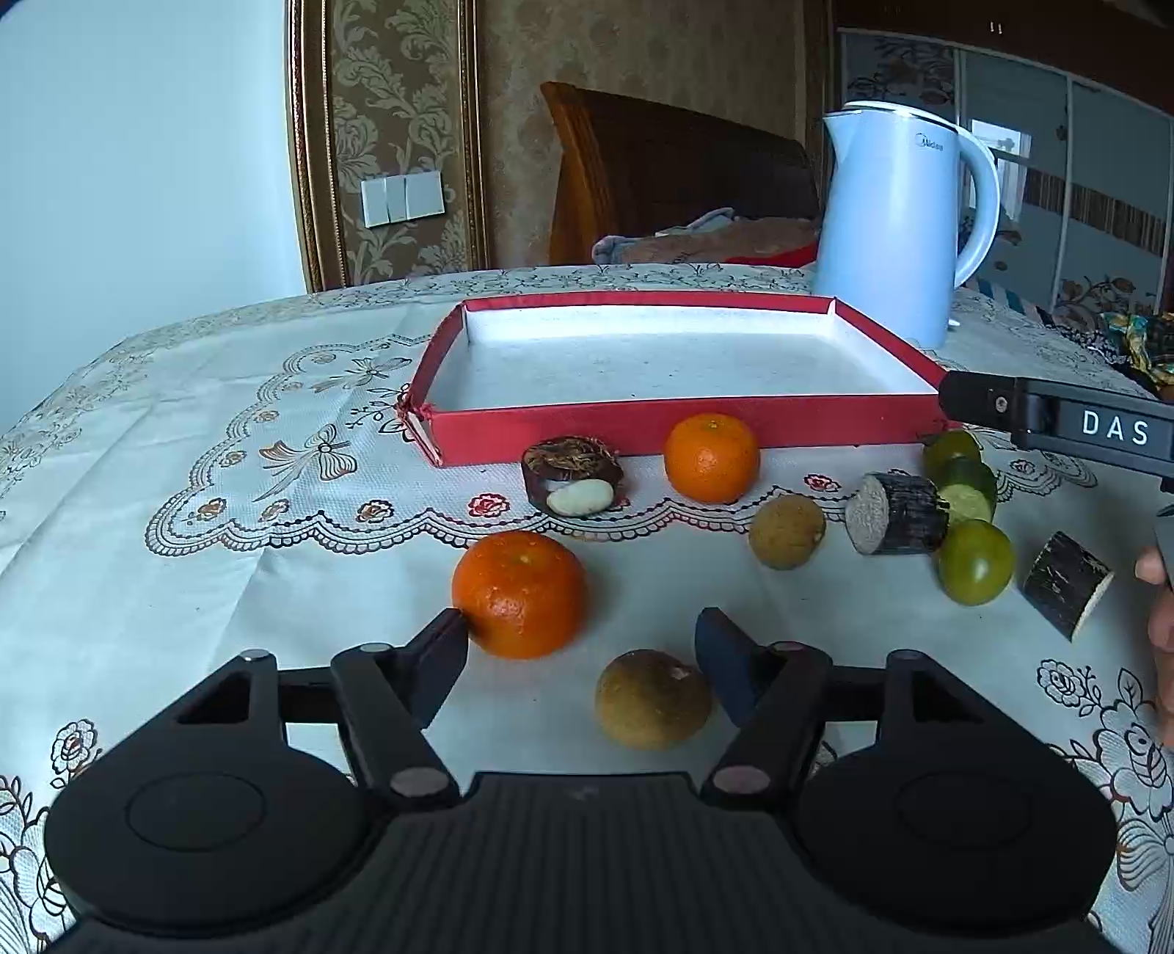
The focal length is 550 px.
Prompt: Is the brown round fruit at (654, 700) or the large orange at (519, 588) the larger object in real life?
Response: the large orange

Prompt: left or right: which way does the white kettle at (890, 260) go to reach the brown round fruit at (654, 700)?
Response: left

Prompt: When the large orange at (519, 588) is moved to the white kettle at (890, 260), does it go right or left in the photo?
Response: right

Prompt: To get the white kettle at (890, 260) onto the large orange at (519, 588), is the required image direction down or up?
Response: down

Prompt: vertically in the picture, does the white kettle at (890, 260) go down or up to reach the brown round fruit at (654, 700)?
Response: down

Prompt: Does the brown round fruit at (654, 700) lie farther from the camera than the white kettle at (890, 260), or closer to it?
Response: closer

